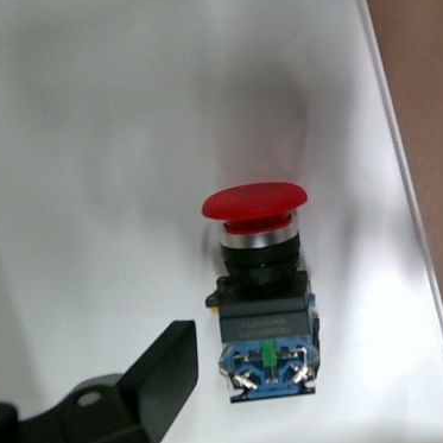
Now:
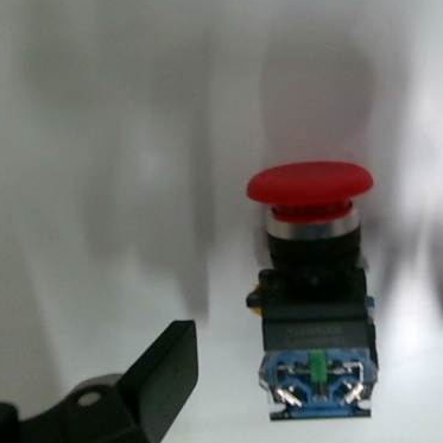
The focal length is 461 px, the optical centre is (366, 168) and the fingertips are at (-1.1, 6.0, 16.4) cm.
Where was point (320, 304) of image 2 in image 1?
[267, 301]
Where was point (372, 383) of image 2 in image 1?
[315, 364]
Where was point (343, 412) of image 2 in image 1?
[292, 391]
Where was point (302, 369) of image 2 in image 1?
[255, 357]
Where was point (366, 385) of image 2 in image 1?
[310, 366]
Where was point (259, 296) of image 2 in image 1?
[216, 297]
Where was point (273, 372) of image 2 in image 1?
[231, 361]
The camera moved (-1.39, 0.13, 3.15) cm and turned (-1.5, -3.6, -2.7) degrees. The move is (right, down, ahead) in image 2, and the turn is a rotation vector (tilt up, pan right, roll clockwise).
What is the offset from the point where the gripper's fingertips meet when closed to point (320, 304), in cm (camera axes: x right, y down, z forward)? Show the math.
Match in image 1: (267, 301)
Lens distortion: small
Corrected for the turn = (267, 301) rotated by (1.5, 3.6, 2.7) degrees = (292, 283)
Shift in x = 292 - 320 = -28 px
Pixels from centre = 292 - 366 = -74 px
Depth = (focal length * move right - pixels from centre * move ahead) / shift = (461 * (-1.39) - (-74) * 3.15) / (-28) = (-640.79 - (-233.1)) / (-28) = -407.69 / (-28) = 14.6 cm
Right of the camera = (x - centre x) * depth / focal length = (320 - 366) * 14.6 / 461 = -1.5 cm
Down from the camera = (y - centre y) * depth / focal length = (304 - 168) * 14.6 / 461 = 4.3 cm
Offset = (right, down, depth) - fingertips = (-1.5, 4.3, 14.6) - (-1.1, 6.0, 16.4) = (-0.4, -1.7, -1.8) cm
Between the fingers? no
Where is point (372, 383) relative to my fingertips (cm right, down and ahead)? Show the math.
Match in image 1: (315, 364)
Lens distortion: small
Corrected for the turn = (315, 364) rotated by (1.5, 3.6, 2.7) degrees = (336, 347)
Shift in x = 336 - 372 = -36 px
Pixels from centre = 336 - 366 = -30 px
Depth = (focal length * move right - pixels from centre * move ahead) / shift = (461 * (-1.39) - (-30) * 3.15) / (-36) = (-640.79 - (-94.5)) / (-36) = -546.29 / (-36) = 15.2 cm
Right of the camera = (x - centre x) * depth / focal length = (372 - 366) * 15.2 / 461 = 0.2 cm
Down from the camera = (y - centre y) * depth / focal length = (383 - 168) * 15.2 / 461 = 7.1 cm
Offset = (right, down, depth) - fingertips = (0.2, 7.1, 15.2) - (-1.1, 6.0, 16.4) = (1.3, 1.1, -1.2) cm
Between the fingers? maybe
